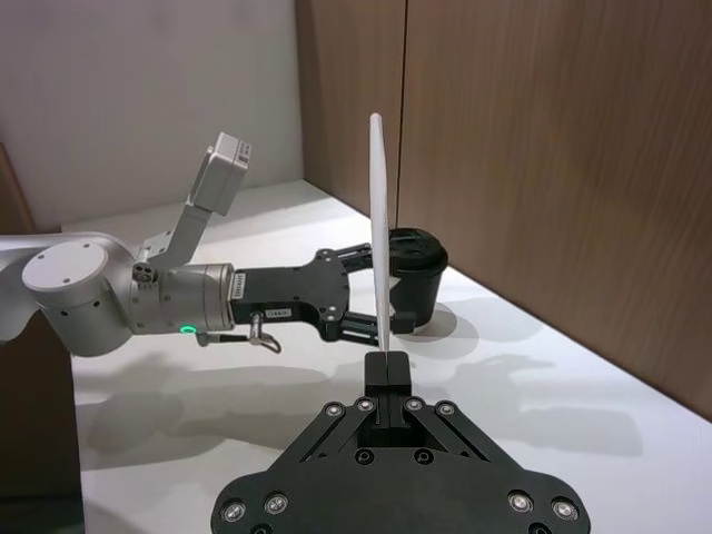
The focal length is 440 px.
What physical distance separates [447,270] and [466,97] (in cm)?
24.5

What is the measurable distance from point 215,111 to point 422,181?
0.464 m

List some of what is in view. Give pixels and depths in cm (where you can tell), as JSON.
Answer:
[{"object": "cup", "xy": [417, 267], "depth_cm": 47.2}, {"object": "straw", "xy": [381, 234]}]

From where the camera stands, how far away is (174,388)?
45.8cm

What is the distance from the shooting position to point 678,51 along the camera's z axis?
1.143 ft

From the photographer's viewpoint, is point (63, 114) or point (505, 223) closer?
point (505, 223)

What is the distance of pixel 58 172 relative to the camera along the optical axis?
2.566 ft

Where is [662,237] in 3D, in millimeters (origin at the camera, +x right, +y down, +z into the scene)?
(280, -27, 398)

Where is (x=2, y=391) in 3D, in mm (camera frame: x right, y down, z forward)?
(-705, 246, 859)

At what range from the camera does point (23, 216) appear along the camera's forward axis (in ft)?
2.493

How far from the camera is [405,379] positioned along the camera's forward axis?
0.508 ft

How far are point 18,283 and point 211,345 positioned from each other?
0.211 metres

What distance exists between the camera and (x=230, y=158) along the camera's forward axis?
0.276 metres

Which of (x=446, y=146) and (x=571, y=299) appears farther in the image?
(x=446, y=146)

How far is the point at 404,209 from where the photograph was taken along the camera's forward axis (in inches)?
29.04

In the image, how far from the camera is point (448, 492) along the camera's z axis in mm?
106

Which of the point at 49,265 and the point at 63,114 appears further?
the point at 63,114

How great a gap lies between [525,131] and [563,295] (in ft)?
0.638
